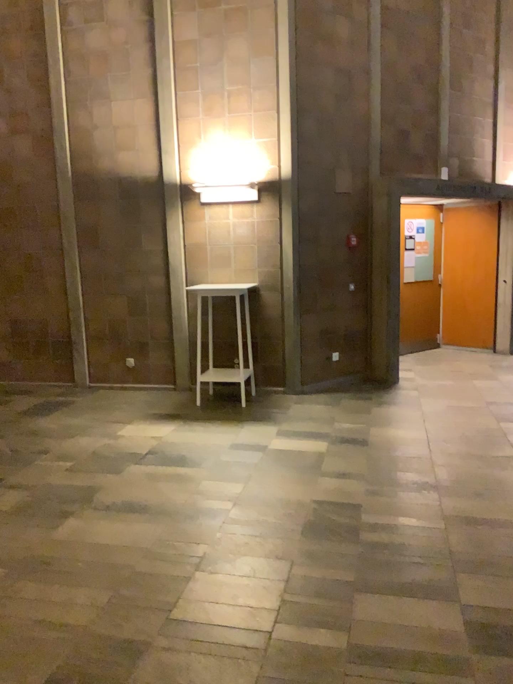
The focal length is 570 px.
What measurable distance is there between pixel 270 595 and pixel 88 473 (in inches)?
75.0

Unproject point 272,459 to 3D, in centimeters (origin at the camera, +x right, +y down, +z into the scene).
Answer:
(13, 91, 415)

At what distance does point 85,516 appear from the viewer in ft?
10.9

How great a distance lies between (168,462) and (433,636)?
232 centimetres

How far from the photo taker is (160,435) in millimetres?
4734

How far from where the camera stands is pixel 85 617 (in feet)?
7.84

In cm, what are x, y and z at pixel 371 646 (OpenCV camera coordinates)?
(45, 120, 218)

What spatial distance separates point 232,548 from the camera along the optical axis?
293 centimetres

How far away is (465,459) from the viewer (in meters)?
4.05

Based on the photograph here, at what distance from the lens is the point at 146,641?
2.22 metres

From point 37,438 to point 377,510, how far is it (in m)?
2.94

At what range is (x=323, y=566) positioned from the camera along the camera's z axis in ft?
9.04

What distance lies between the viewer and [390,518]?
3217mm

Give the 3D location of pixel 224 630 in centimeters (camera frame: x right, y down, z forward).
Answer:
(-12, 119, 229)

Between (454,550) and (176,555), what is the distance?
1.40m

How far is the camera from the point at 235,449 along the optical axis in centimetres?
438
